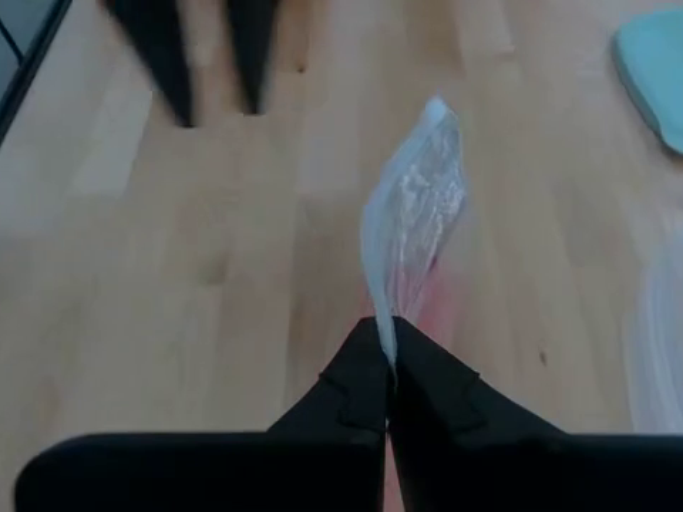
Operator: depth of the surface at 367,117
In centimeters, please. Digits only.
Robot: 35.5
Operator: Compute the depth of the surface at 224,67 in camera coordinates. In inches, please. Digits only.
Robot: 15.5
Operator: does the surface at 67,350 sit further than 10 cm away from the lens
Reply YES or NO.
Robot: YES.
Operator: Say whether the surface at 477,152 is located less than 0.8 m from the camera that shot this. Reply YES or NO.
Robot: YES.
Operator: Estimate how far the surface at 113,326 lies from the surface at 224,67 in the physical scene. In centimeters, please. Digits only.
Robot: 23.5
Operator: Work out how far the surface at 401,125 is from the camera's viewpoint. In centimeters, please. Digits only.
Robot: 34.8
